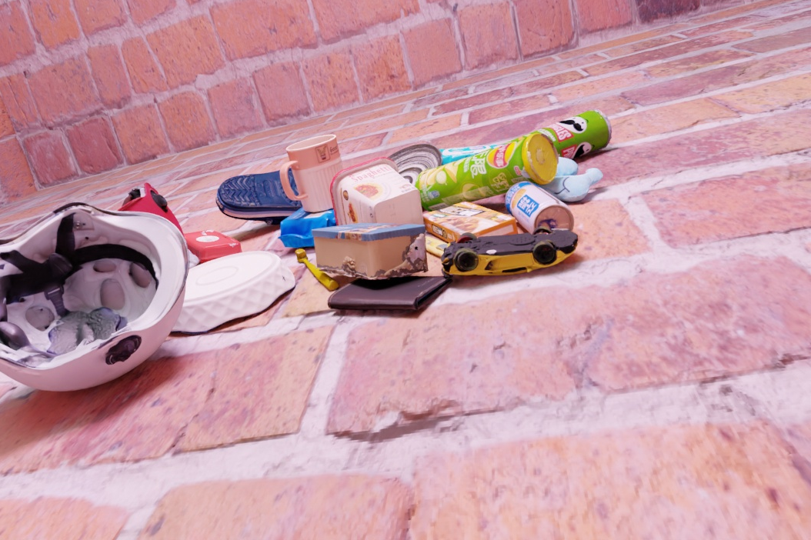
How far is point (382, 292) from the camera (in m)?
0.824
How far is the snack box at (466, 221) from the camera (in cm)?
98.0
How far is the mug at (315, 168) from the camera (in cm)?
113.4
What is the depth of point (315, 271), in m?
0.997
